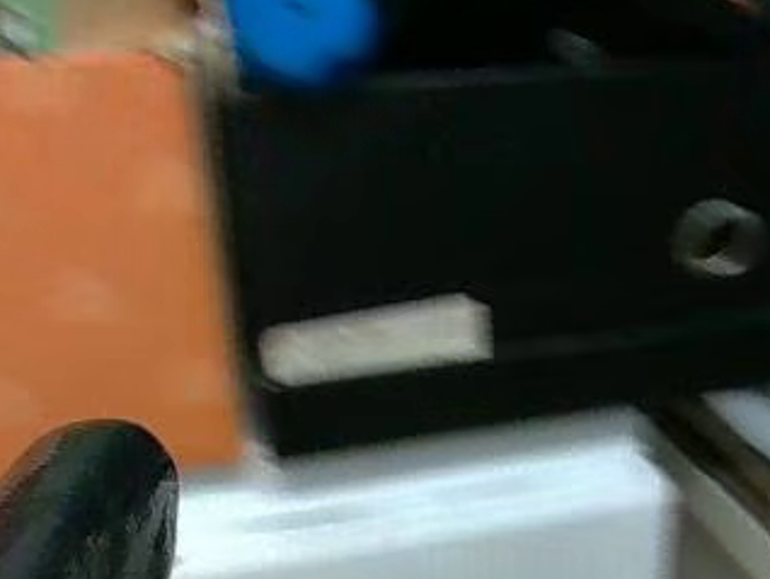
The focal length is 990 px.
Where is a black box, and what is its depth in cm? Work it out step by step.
Location: (596, 231)
Edges: (519, 65), (551, 410)
Apparent size = √((551 − 519)² + (410 − 65)²) = 346 px
Real size ≈ 11.5 cm
Depth = focal length × real size / apparent size = 990 × 11.5 / 346 = 32.9 cm
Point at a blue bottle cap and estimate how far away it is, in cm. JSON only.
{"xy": [301, 1], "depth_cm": 26.6}
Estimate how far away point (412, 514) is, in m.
0.35
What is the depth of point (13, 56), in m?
0.28
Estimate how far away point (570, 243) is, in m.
0.31
